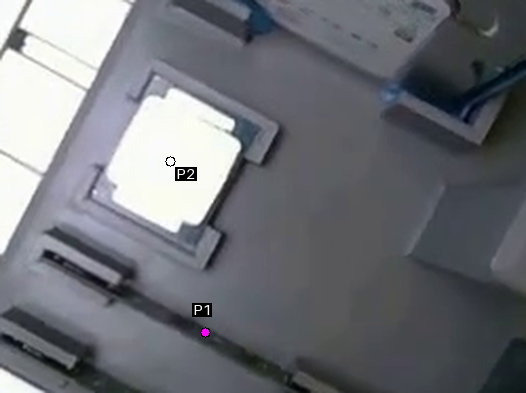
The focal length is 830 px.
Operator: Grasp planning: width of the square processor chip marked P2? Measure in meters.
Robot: 0.043 metres
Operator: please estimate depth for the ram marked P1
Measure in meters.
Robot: 0.329 metres
